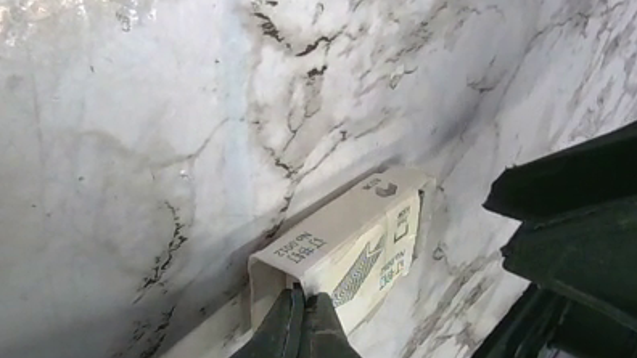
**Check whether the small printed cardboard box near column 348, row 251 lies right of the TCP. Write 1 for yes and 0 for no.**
1

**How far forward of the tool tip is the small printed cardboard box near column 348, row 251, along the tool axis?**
13 millimetres more.

